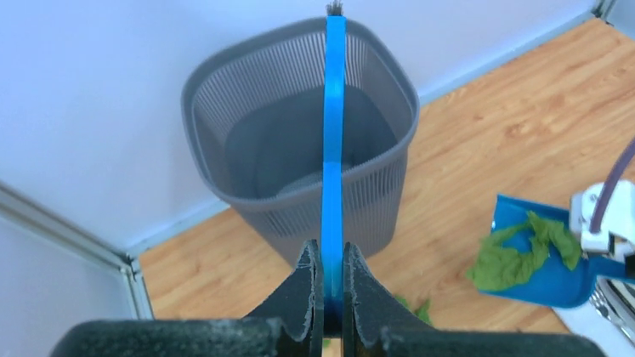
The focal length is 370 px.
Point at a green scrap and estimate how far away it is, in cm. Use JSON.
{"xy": [504, 268], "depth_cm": 42.3}
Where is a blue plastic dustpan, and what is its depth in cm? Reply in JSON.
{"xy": [559, 288], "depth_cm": 41.0}
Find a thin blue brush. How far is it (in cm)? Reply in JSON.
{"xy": [331, 200], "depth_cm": 13.0}
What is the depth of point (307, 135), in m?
0.60
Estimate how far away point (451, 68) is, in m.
0.76
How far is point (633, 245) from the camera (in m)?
0.29
